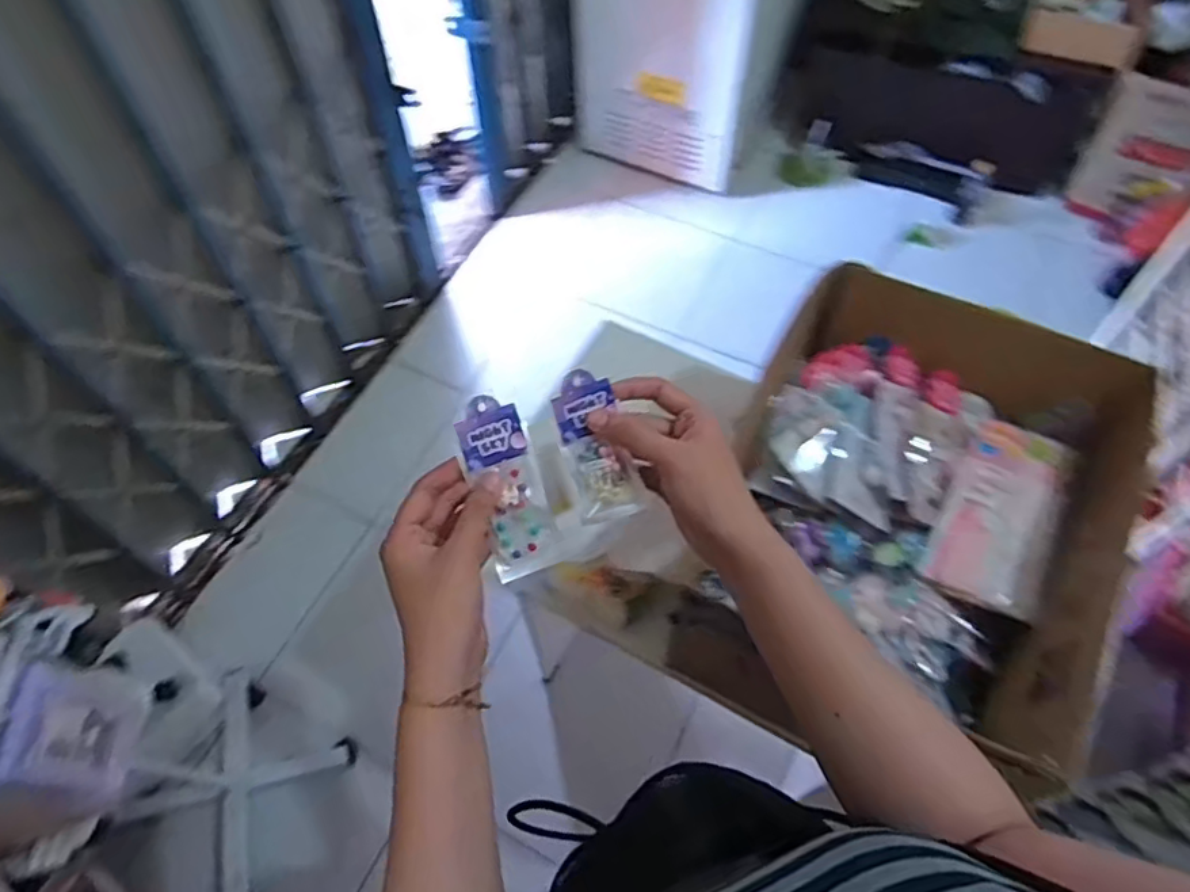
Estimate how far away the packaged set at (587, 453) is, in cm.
49.9
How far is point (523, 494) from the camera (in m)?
0.489
